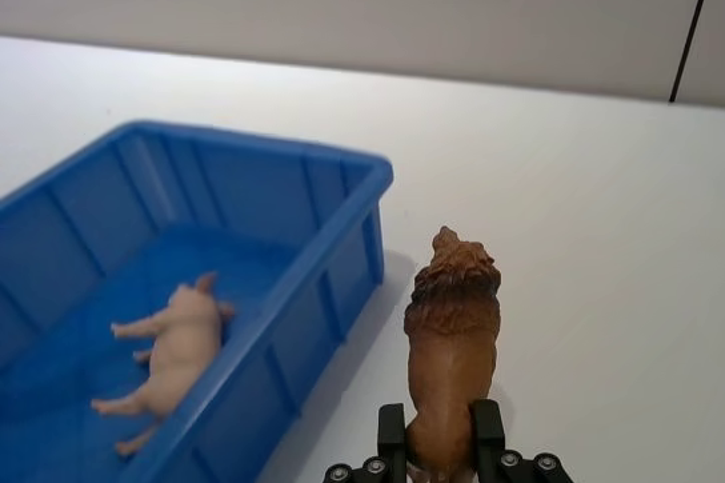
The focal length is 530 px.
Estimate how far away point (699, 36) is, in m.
0.431
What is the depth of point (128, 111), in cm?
49.9
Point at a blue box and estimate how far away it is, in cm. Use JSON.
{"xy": [267, 155], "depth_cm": 29.4}
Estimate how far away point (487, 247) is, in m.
0.332
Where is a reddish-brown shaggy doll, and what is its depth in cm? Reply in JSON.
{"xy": [451, 314], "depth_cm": 17.0}
